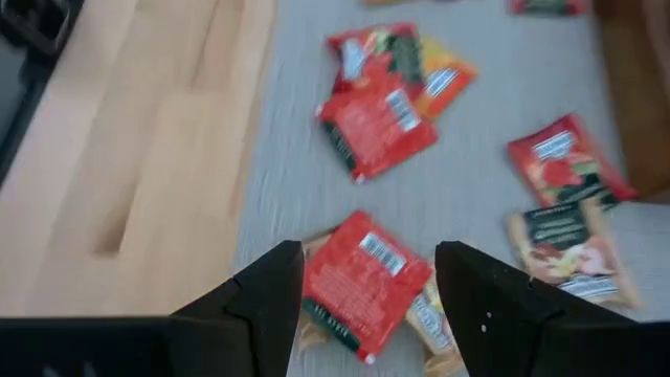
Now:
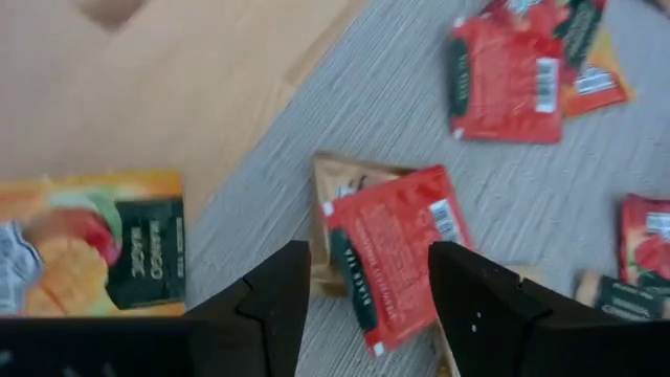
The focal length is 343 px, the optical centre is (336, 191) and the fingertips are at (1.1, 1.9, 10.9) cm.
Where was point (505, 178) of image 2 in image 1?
[411, 187]
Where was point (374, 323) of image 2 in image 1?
[358, 343]
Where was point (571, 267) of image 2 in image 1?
[496, 219]
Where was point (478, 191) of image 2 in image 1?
[395, 208]
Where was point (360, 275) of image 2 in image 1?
[332, 319]
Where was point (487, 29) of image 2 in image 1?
[340, 102]
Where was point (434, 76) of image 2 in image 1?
[324, 152]
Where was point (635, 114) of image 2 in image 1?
[489, 80]
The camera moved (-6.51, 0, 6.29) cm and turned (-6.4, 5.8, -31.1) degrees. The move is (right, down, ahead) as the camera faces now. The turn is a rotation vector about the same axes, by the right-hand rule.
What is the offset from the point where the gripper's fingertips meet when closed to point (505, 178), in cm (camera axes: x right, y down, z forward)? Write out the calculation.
Same point in image 1: (411, 187)
Lens distortion: small
Without the rotation = (411, 187) rotated by (6.4, -5.8, 31.1) degrees = (379, 180)
Disparity in x = 379 - 505 = -126 px
Pixels from centre = 379 - 336 = 43 px
Depth = (focal length * move right - pixels from centre * move ahead) / disparity = (343 * (-6.51) - 43 * 6.29) / (-126) = (-2232.93 - 270.47) / (-126) = -2503.4 / (-126) = 19.9 cm
Right of the camera = (x - centre x) * depth / focal length = (505 - 336) * 19.9 / 343 = 9.8 cm
Down from the camera = (y - centre y) * depth / focal length = (178 - 191) * 19.9 / 343 = -0.8 cm
From the fingertips = (right, down, depth) - fingertips = (9.8, -0.8, 19.9) - (1.1, 1.9, 10.9) = (8.7, -2.7, 9.0) cm
Is that point where the fingertips would close? no
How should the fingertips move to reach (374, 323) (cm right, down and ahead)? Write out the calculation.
Same point in image 1: (358, 343)
Lens distortion: small
Without the rotation = (358, 343) rotated by (6.4, -5.8, 31.1) degrees = (255, 283)
Disparity in x = 255 - 374 = -119 px
Pixels from centre = 255 - 336 = -81 px
Depth = (focal length * move right - pixels from centre * move ahead) / disparity = (343 * (-6.51) - (-81) * 6.29) / (-119) = (-2232.93 - (-509.49)) / (-119) = -1723.44 / (-119) = 14.5 cm
Right of the camera = (x - centre x) * depth / focal length = (374 - 336) * 14.5 / 343 = 1.6 cm
Down from the camera = (y - centre y) * depth / focal length = (323 - 191) * 14.5 / 343 = 5.6 cm
From the fingertips = (right, down, depth) - fingertips = (1.6, 5.6, 14.5) - (1.1, 1.9, 10.9) = (0.5, 3.7, 3.6) cm
Is that point where the fingertips would close? no
